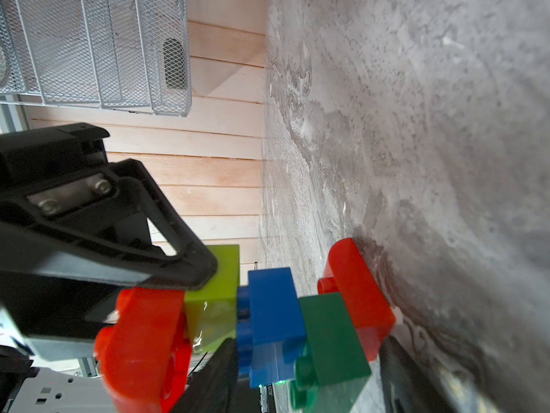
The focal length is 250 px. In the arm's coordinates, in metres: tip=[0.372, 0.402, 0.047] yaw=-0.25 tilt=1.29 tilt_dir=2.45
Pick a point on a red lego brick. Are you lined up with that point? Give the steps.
Red lego brick: pixel (347, 276)
Spot straight below the gripper: (313, 352)
Gap right in the image ~ -0.016 m (measured in the arm's xy plane; from this camera angle, the point appears right of the landing spot)
Gap up in the image ~ 0.021 m
Image right, in the arm's axes = (cos(yaw), sin(yaw)) = (cos(-0.25), sin(-0.25)) = (0.969, -0.247)
Image up, in the arm's axes = (-sin(yaw), cos(yaw)) = (0.247, 0.969)
Move = gap right * image right + gap up * image up = -0.016 * (0.969, -0.247) + 0.021 * (0.247, 0.969) = (-0.010, 0.024) m
Goal = tip + move = (0.372, 0.402) + (-0.010, 0.024) = (0.362, 0.426) m
Length of the move = sqrt((-0.010)**2 + 0.024**2) = 0.026 m
Lined up (within 0.02 m)? 0.026 >= 0.02, so no
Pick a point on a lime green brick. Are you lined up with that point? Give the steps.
Lime green brick: pixel (209, 304)
Spot straight below the gripper: (313, 352)
Gap right in the image ~ -0.011 m
Gap up in the image ~ 0.017 m
Image right, in the arm's axes = (cos(yaw), sin(yaw)) = (cos(-0.25), sin(-0.25)) = (0.969, -0.247)
Image up, in the arm's axes = (-sin(yaw), cos(yaw)) = (0.247, 0.969)
Move = gap right * image right + gap up * image up = -0.011 * (0.969, -0.247) + 0.017 * (0.247, 0.969) = (-0.006, 0.019) m
Goal = tip + move = (0.372, 0.402) + (-0.006, 0.019) = (0.366, 0.421) m
Length of the move = sqrt((-0.006)**2 + 0.019**2) = 0.01992 m
Lined up (within 0.02 m)? 0.01992 < 0.02, so yes
